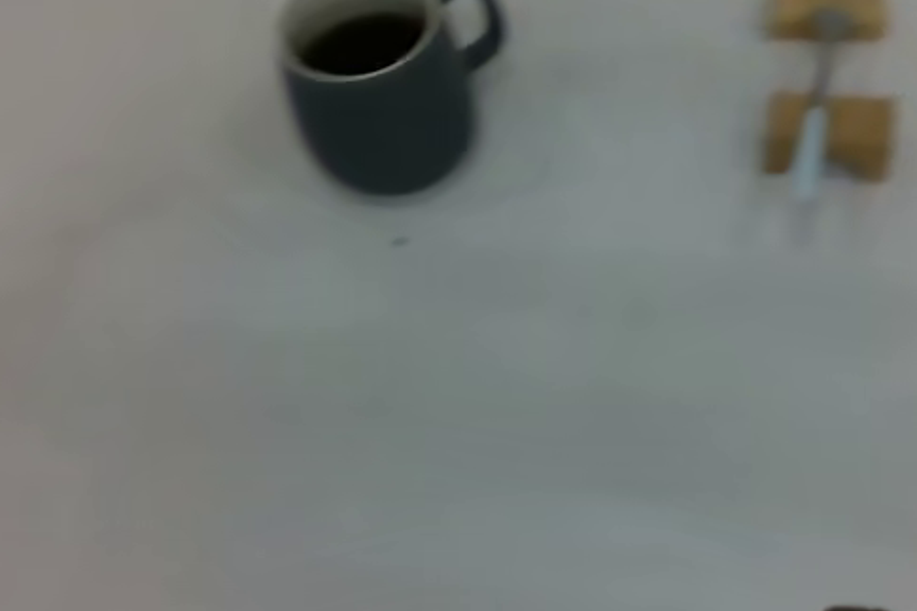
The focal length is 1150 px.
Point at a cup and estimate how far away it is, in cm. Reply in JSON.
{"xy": [382, 97], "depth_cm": 53.8}
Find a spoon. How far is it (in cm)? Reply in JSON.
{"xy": [815, 97], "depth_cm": 57.2}
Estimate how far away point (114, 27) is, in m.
0.69
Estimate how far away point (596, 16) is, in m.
0.65
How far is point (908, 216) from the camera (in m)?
0.56
